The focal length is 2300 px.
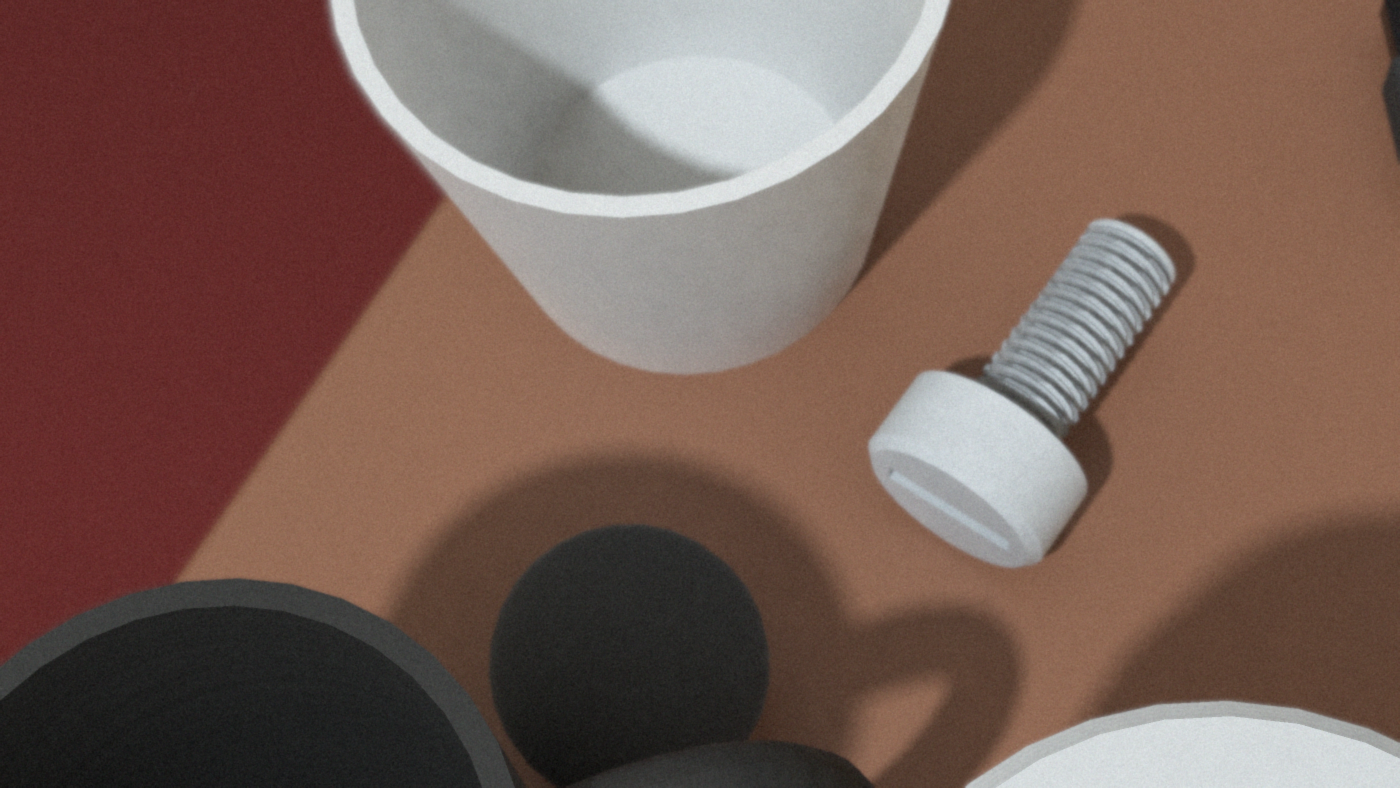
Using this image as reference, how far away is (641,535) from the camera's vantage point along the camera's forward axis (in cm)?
32.0

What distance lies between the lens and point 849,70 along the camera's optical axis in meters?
0.364

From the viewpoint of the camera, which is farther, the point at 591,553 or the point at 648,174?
the point at 648,174

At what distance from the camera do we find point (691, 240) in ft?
0.992

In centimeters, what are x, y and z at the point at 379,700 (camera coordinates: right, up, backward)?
(-3.6, -3.5, -25.9)

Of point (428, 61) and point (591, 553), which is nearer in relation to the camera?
point (591, 553)

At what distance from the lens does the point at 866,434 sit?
0.359m

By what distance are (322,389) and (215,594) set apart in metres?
0.137

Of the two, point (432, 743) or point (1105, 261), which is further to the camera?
point (1105, 261)

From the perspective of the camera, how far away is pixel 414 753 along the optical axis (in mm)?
280

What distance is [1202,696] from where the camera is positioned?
33.7 centimetres

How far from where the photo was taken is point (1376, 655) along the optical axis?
33.8cm

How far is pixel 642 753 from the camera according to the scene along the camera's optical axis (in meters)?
0.309

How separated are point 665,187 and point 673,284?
59mm

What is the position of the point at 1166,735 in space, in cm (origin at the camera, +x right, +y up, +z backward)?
(4.1, -3.0, -20.3)

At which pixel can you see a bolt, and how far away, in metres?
(1014, 416), 0.326 metres

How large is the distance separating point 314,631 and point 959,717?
0.130 meters

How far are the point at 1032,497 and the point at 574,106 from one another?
4.30 inches
